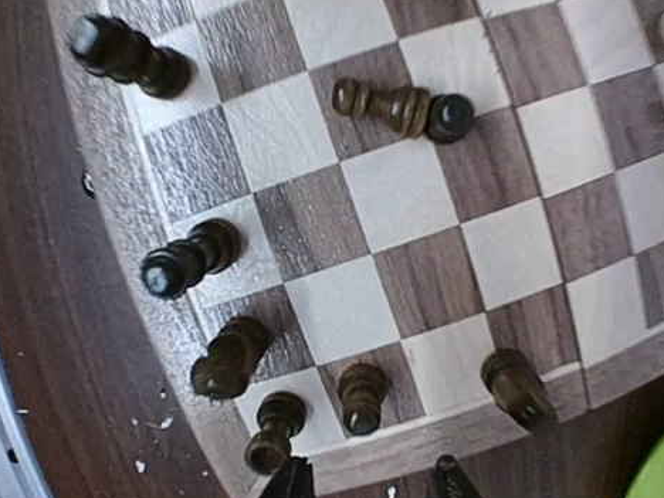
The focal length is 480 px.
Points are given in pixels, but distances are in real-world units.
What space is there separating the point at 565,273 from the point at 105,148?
16.2cm

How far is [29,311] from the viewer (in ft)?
0.630

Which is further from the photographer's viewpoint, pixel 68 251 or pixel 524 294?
pixel 68 251

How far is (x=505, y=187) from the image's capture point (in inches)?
5.70

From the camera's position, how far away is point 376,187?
0.148m

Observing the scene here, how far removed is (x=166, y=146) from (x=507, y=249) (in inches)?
4.56

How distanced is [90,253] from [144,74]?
9.6cm

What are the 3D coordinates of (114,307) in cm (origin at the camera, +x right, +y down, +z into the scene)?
(-9.1, 2.5, 18.8)

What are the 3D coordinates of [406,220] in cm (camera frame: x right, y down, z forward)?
(2.3, -0.9, 14.9)

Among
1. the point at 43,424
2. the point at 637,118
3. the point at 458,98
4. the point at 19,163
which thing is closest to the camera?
the point at 458,98

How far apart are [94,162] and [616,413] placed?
237 mm

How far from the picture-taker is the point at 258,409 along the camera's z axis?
156mm

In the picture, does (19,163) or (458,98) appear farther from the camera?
(19,163)

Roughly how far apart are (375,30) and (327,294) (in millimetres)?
85

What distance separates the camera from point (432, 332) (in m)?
0.155

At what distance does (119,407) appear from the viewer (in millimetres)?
197

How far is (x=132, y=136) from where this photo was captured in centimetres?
15.1

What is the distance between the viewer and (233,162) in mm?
150

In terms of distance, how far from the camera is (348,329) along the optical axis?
15.7 centimetres

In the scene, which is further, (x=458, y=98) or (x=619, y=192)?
(x=619, y=192)

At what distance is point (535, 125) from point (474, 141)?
0.021 meters

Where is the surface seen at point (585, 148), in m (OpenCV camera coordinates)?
(0.083, -0.032, 0.141)

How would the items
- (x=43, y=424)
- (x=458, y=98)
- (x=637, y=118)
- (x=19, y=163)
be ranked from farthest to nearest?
(x=43, y=424) → (x=19, y=163) → (x=637, y=118) → (x=458, y=98)
